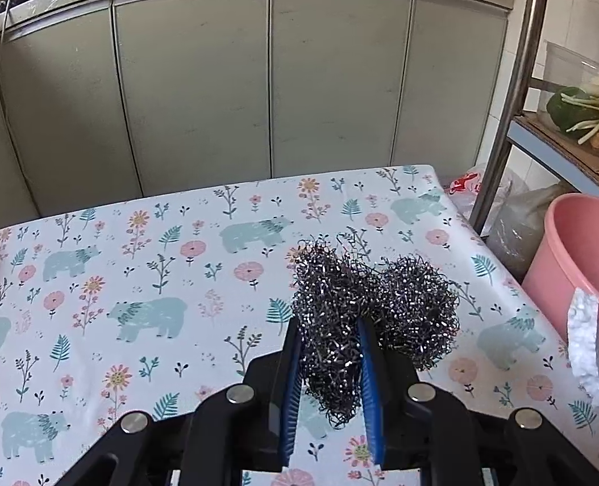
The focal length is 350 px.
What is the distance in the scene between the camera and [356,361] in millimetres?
106

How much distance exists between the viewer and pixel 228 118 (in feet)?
2.96

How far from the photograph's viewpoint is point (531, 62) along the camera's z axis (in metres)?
0.46

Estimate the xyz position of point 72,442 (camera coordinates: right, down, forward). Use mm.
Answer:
(-148, 126, 162)

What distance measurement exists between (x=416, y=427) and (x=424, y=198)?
1.031 feet

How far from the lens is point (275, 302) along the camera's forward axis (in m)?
0.26

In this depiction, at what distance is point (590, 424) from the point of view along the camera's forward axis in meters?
0.15

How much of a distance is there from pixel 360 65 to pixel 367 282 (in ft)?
3.02

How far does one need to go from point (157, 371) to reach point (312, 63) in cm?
86.5

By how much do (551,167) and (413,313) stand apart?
52.9 cm

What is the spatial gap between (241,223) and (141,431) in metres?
0.26

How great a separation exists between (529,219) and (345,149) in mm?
629

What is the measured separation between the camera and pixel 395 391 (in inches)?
3.20

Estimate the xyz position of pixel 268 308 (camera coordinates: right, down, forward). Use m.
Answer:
(-0.023, 0.048, 0.254)

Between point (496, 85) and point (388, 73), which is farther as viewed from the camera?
point (496, 85)

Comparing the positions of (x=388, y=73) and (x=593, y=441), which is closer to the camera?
(x=593, y=441)

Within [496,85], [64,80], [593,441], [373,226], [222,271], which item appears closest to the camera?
[593,441]

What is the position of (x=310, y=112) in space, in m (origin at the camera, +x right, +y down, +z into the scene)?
(0.027, -0.370, 0.947)

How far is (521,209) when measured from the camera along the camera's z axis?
571 millimetres

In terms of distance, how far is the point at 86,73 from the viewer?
70.7cm

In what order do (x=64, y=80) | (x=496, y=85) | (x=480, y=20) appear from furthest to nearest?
1. (x=496, y=85)
2. (x=480, y=20)
3. (x=64, y=80)

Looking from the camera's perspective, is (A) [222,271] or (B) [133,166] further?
(B) [133,166]

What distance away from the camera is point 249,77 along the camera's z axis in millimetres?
842
